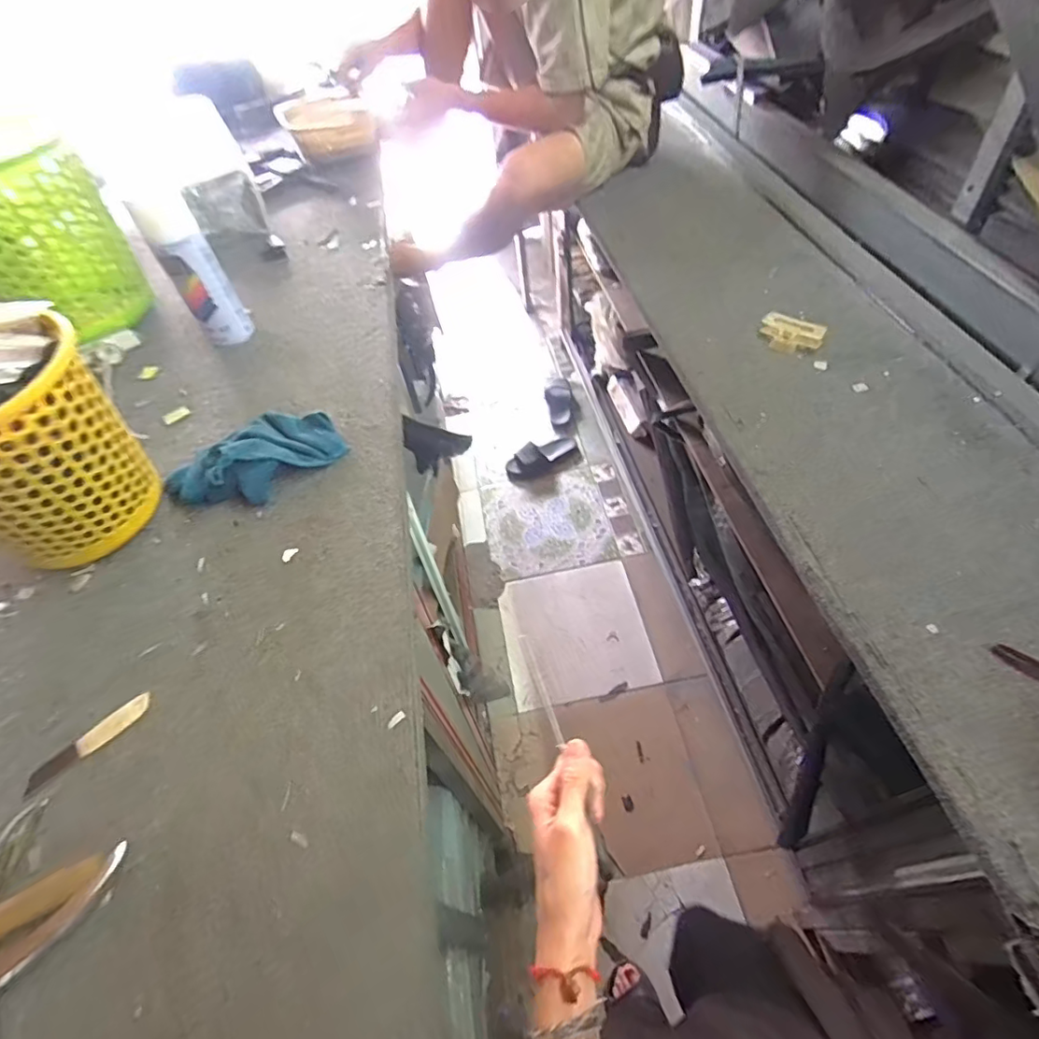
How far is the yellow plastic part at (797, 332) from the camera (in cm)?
81.8
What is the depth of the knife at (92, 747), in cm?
45.7
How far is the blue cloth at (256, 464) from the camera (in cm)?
61.3
